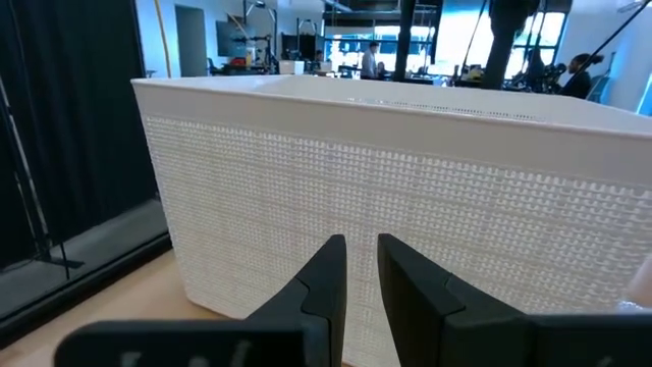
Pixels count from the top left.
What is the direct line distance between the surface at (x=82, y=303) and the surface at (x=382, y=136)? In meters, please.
0.333 m

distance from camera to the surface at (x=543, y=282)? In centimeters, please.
16.7 cm

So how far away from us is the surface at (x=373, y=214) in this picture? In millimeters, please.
190 mm

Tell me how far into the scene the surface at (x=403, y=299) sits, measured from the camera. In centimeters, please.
8.0 cm

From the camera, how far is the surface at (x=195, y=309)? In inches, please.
12.3 in

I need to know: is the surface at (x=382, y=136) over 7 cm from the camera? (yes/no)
yes

